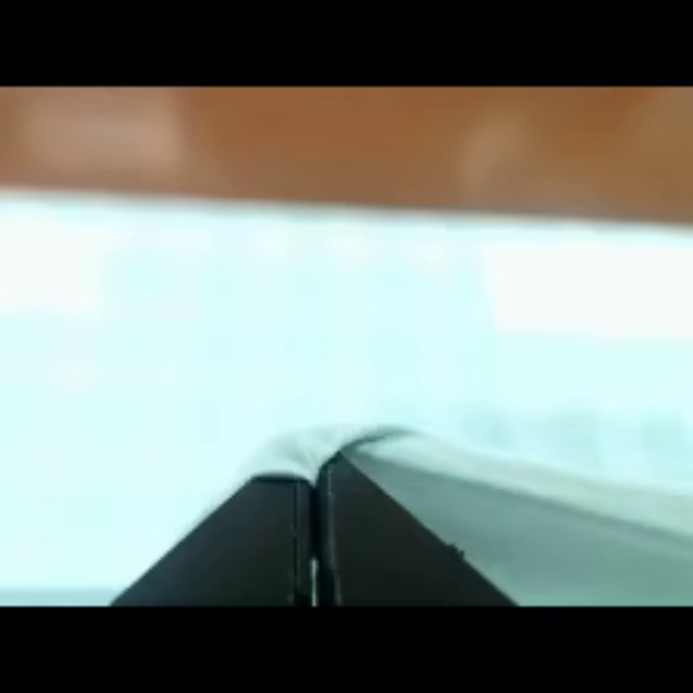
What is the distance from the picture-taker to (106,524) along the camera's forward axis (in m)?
0.540

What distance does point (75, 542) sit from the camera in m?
0.531

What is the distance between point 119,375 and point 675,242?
1.768 feet

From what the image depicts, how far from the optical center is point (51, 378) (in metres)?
0.592

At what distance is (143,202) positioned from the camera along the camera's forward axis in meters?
0.689

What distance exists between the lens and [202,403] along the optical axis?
59.4 cm

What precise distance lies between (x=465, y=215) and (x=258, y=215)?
19.9cm

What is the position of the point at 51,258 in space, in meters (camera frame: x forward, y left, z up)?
(0.650, 0.238, 0.088)

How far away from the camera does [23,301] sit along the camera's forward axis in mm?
625

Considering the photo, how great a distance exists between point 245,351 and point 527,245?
0.954 ft

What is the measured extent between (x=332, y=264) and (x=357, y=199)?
7.6 centimetres

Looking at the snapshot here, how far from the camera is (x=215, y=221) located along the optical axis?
0.687 metres

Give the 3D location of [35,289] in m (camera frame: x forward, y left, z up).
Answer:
(0.632, 0.244, 0.059)

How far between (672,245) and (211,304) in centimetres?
44.8

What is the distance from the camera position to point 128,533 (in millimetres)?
538

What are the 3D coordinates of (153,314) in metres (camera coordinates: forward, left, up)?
(0.632, 0.144, 0.038)

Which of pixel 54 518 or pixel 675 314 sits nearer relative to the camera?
pixel 54 518

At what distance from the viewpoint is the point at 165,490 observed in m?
0.556

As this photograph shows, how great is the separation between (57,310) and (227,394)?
0.536ft
